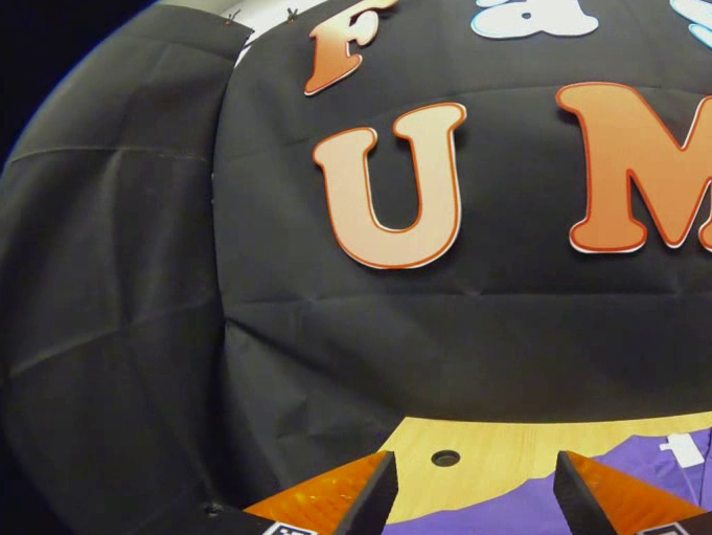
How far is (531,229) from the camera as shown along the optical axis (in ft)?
1.552

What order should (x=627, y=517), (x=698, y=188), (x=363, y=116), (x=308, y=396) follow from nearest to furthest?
(x=627, y=517)
(x=698, y=188)
(x=363, y=116)
(x=308, y=396)

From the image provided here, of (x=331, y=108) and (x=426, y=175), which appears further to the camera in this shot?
(x=331, y=108)

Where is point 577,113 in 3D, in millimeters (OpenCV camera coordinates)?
(306, -291, 384)

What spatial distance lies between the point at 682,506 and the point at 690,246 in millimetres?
521

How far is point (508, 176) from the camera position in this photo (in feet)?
1.559

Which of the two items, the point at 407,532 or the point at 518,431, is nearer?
the point at 407,532

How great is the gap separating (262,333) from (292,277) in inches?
7.21

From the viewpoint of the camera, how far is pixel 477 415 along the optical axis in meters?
0.625

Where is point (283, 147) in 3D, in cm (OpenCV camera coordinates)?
(-19.2, -32.1, 74.6)

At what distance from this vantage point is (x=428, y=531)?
0.332 meters

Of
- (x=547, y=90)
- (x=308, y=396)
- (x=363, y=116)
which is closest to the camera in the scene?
(x=547, y=90)

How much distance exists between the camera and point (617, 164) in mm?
368

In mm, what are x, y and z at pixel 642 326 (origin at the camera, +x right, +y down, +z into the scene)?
(472, 100, 399)

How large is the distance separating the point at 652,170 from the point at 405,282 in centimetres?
48.4

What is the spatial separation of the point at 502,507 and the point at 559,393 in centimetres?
29.2

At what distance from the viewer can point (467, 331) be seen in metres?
0.576

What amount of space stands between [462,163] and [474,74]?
203 mm

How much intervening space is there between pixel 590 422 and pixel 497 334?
0.313m

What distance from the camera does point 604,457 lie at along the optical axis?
36.1 centimetres

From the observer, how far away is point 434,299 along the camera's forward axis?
1.943 feet

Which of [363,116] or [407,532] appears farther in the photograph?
[363,116]

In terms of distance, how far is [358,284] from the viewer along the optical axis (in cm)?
67.0
